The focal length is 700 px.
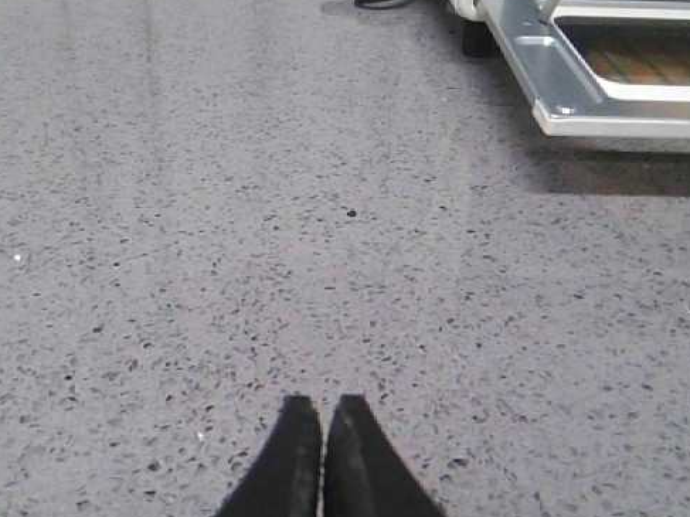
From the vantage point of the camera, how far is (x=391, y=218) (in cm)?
26.0

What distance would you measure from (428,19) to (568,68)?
0.197 metres

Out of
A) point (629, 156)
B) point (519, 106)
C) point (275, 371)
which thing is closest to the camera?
point (275, 371)

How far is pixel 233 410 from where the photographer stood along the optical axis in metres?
0.180

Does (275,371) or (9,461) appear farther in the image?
(275,371)

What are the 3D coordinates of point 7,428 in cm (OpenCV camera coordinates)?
(-8.3, 4.2, 17.1)

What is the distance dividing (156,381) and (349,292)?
6.7cm

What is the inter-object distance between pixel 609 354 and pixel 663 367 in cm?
1.4

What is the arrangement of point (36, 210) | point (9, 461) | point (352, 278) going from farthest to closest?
1. point (36, 210)
2. point (352, 278)
3. point (9, 461)

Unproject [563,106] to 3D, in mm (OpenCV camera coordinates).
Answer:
(82, -57, 265)

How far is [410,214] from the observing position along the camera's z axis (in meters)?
0.263

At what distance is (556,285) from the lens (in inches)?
9.04

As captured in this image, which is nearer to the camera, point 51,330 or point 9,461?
point 9,461

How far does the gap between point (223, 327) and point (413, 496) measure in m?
0.131

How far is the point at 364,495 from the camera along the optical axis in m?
0.082

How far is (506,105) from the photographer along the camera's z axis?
35.3 centimetres

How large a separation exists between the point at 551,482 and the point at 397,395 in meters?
0.043

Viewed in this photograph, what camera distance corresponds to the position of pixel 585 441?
177 mm

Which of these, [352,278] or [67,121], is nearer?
[352,278]

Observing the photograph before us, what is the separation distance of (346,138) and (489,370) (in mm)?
153

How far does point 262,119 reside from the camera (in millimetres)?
330

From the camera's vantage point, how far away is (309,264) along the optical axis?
0.234 metres

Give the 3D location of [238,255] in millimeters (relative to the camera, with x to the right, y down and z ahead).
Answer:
(-36, -1, 236)
